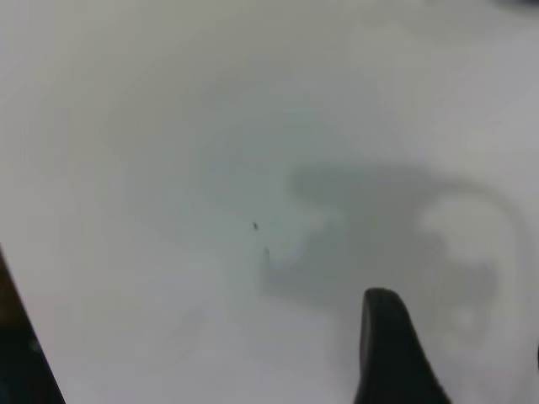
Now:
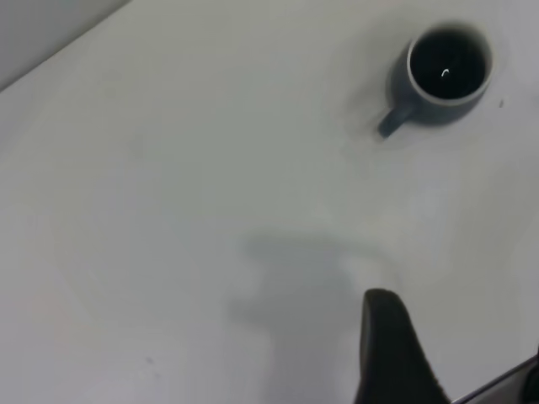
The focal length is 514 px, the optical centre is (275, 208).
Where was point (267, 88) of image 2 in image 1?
out of view
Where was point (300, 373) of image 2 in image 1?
[479, 274]
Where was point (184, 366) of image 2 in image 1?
[298, 234]
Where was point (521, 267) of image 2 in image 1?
out of view
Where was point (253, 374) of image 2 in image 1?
[402, 264]
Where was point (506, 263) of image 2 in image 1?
out of view
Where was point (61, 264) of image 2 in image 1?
[140, 62]
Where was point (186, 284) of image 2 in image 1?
[318, 113]
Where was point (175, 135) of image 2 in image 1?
out of view
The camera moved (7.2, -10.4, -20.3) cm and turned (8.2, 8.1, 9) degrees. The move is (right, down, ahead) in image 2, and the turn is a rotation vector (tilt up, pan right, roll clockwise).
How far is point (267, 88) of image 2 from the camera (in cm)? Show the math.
In image 1: out of view, so can't triangulate
Estimated depth ≈ 60.1 cm
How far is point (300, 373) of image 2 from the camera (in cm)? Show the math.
In image 1: (479, 274)
Lens distortion: small
Without the rotation = (479, 274) rotated by (-8.2, -8.1, -9) degrees = (416, 319)
Parallax in x = 416 - 300 = 116 px
Pixels from centre = 416 - 275 = 141 px
Depth = (focal length · move right - pixels from centre · move ahead) / parallax = (514 · 7.2 - 141 · (-20.3)) / 116 = (3700.8 - (-2862.3)) / 116 = 6563.1 / 116 = 56.6 cm
